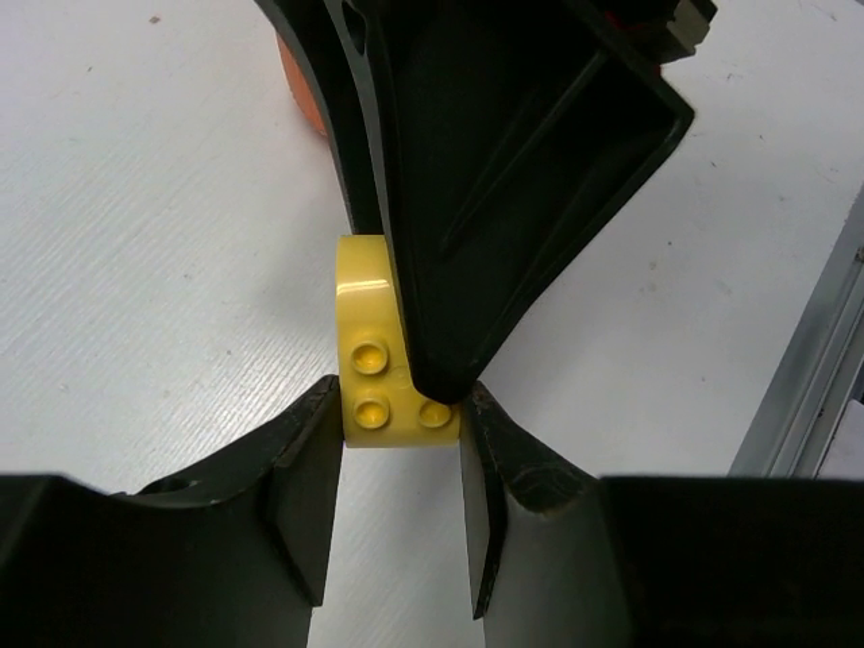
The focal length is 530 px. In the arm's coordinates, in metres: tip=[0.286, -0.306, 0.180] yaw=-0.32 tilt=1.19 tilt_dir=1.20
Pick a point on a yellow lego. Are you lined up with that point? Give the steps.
Yellow lego: pixel (385, 412)
Where the gripper would land if lowered vertically: (402, 388)
Error right in the image ≈ -0.006 m
Error up in the image ≈ -0.008 m
Image right, in the arm's axes = (cos(yaw), sin(yaw)) = (cos(-0.32), sin(-0.32)) = (0.949, -0.315)
Image up, in the arm's axes = (-sin(yaw), cos(yaw)) = (0.315, 0.949)
Move = error right · image right + error up · image up = -0.006 · (0.949, -0.315) + (-0.008) · (0.315, 0.949) = (-0.008, -0.006) m
New position = tip + move = (0.286, -0.306) + (-0.008, -0.006) = (0.278, -0.312) m
Length of the move = √((-0.008)² + (-0.006)²) = 0.010 m
Lined up (within 0.02 m)? 0.010 < 0.02, so yes
